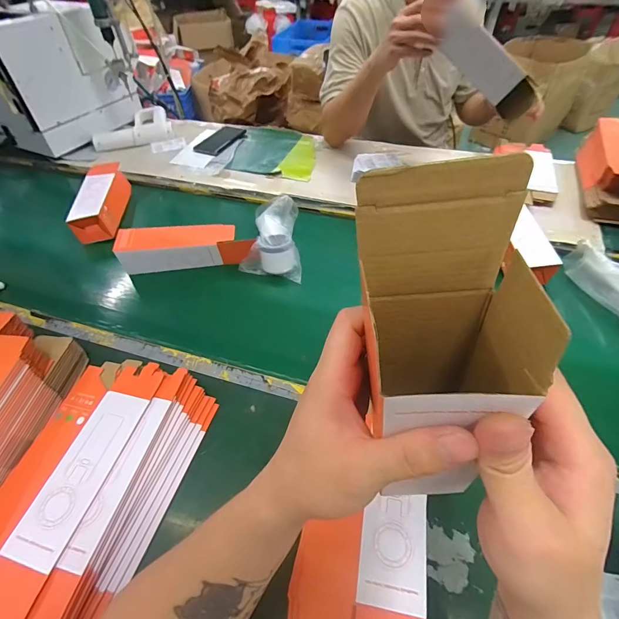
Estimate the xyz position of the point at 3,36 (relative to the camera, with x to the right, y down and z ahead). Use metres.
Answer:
(-0.625, -0.558, 0.723)

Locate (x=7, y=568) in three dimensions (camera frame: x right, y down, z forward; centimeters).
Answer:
(-28.3, 24.3, 33.2)

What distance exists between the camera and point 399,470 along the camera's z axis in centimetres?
16.7

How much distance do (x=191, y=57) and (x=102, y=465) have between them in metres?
2.663

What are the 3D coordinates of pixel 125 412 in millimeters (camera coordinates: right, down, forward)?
(-220, 123, 423)

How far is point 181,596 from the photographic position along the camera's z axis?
24.0 cm

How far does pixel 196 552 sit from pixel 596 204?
0.841 metres

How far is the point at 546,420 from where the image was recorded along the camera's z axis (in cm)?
16.7

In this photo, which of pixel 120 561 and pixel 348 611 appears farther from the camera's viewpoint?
pixel 120 561

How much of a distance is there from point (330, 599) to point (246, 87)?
6.034 ft

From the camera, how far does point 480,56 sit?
596 mm

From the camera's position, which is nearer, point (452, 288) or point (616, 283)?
point (452, 288)

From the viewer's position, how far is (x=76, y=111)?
2.903ft

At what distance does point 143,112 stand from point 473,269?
3.911 feet

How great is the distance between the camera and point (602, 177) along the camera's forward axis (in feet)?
2.220

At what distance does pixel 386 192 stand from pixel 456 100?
115.1 centimetres

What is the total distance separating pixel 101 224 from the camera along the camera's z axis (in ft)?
2.246

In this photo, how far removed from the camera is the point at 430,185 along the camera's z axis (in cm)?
12.8

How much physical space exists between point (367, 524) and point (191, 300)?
541 millimetres

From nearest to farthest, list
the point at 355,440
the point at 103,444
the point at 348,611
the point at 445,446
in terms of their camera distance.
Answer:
the point at 445,446 < the point at 355,440 < the point at 348,611 < the point at 103,444

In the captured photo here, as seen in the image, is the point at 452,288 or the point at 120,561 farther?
the point at 120,561

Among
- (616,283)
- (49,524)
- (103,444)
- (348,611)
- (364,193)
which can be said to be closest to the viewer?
(364,193)

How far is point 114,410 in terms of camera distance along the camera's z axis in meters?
0.425
